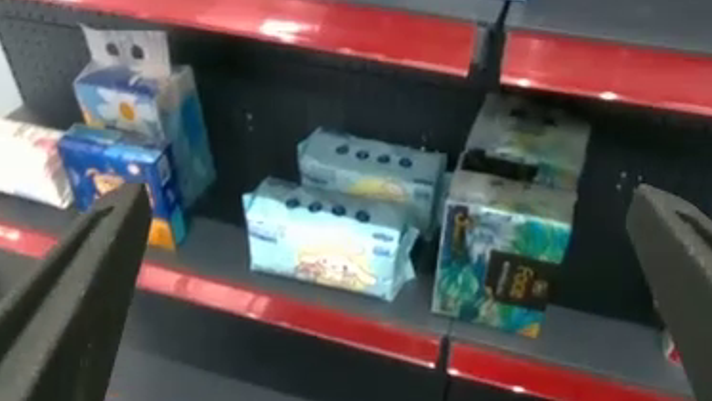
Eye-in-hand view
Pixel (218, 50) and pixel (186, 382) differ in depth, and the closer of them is pixel (218, 50).
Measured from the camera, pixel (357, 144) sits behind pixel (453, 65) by 37.0 centimetres.
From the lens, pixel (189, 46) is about 91.1 centimetres away.
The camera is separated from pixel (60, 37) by 98.7 centimetres.
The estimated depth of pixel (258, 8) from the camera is 54.9 centimetres.
